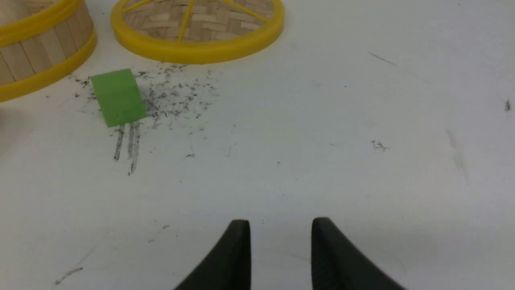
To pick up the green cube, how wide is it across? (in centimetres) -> 3.6
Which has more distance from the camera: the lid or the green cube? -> lid
